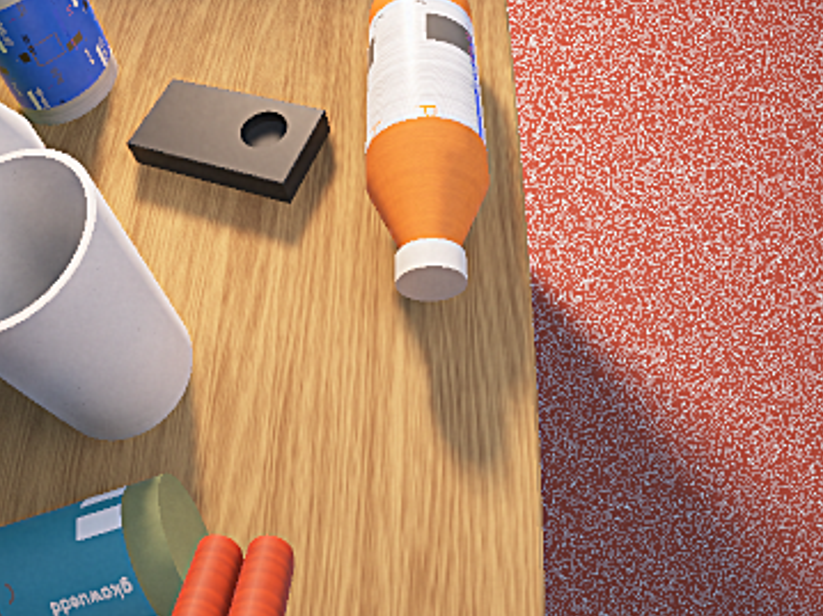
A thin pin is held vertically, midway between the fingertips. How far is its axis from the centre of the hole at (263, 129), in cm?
24 centimetres
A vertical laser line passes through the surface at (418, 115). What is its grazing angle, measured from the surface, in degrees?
86°
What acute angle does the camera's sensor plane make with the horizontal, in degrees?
28°
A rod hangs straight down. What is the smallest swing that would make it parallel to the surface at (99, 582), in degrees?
70°
